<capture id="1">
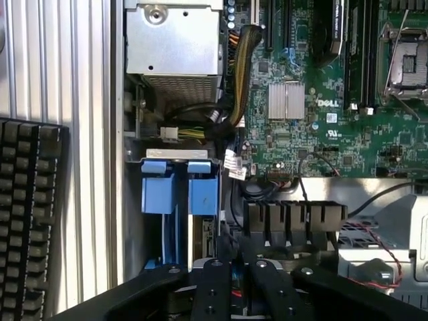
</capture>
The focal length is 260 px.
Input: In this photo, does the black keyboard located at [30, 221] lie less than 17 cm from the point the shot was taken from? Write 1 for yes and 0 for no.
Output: 0
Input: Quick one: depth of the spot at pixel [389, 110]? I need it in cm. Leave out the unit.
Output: 33.0
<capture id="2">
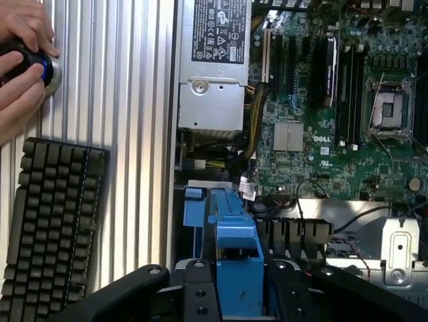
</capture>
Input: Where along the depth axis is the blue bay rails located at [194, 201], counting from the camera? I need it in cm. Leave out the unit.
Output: 26.8
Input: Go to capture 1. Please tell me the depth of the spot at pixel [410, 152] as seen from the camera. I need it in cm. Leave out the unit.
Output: 33.4
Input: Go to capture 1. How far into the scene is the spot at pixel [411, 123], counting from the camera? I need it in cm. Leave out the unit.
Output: 33.2
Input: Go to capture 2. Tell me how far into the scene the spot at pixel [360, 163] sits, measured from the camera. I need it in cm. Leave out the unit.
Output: 40.9
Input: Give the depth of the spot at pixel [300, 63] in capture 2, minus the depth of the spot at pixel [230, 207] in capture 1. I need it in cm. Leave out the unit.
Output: 7.4
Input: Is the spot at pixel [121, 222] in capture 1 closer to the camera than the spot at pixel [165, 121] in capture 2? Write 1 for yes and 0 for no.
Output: 1
